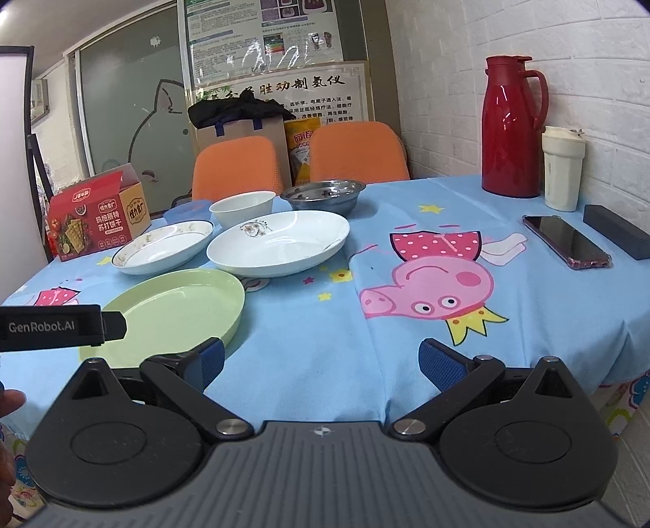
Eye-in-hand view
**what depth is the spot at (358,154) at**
107.7 centimeters

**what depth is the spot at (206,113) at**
121.6 centimeters

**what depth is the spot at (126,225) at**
51.9 centimeters

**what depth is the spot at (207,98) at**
132.9 centimeters

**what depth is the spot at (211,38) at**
117.3 centimeters

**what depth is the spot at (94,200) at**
48.1 centimeters

